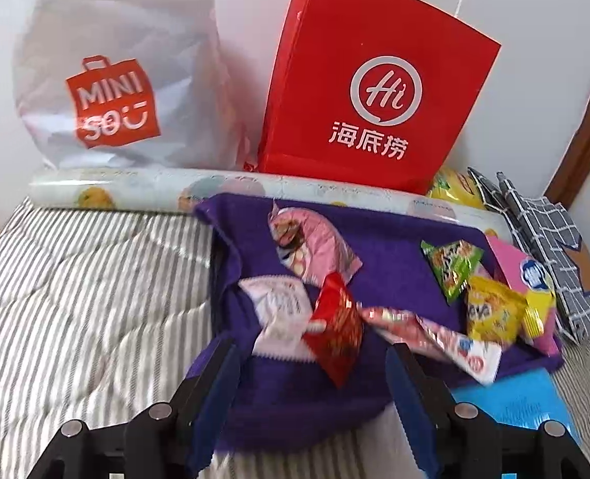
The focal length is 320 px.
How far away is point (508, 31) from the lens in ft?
1.195

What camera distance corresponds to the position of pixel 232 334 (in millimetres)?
190

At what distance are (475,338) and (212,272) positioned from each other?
0.212 m

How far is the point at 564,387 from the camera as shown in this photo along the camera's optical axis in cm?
23.1

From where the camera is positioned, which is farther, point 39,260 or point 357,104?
point 357,104

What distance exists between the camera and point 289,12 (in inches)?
12.11

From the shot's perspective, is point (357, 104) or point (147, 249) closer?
point (147, 249)

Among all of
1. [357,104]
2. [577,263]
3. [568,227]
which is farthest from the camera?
[568,227]

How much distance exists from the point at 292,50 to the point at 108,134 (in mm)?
195

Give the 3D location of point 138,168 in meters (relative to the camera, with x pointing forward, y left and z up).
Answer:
(0.289, 0.157, 0.074)

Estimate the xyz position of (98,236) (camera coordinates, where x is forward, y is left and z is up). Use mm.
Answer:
(260, 187, 7)

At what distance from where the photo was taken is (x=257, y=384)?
7.26 inches

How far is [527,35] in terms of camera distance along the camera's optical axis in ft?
1.198

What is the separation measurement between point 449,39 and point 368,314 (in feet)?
0.992

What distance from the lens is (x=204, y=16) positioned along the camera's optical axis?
227 mm

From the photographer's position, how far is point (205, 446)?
0.068m

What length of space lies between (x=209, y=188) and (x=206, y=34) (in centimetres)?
14.9
